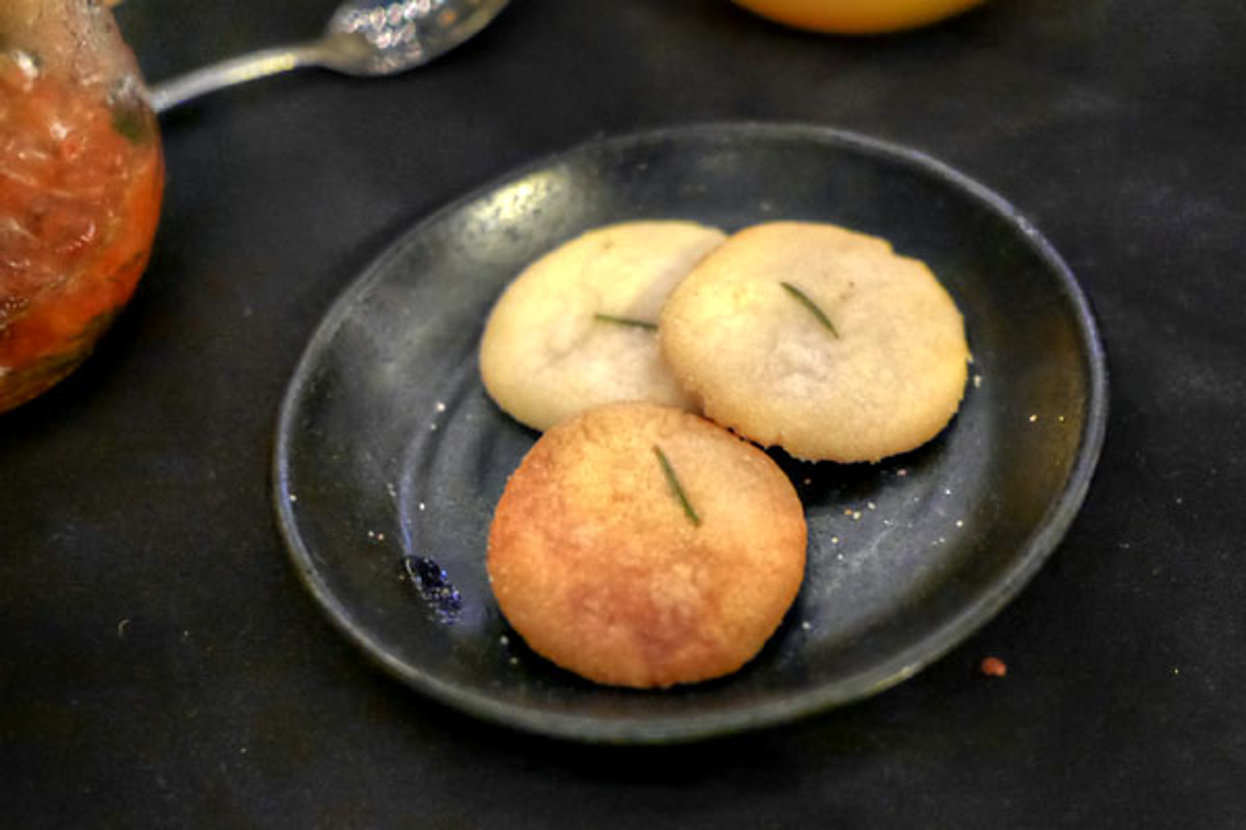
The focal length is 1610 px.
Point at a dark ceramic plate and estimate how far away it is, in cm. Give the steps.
Pixel: (867, 523)
Endpoints: (275, 480), (1103, 386)
Apparent size = sqrt((1103 - 275)^2 + (480 - 386)^2) = 833 px
Physical size ≈ 16.3 cm
Depth = focal length * physical size / apparent size = 1610 * 16.3 / 833 = 31.5 cm
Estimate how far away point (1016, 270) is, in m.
0.326
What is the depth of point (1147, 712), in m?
0.279
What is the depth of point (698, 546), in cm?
28.7
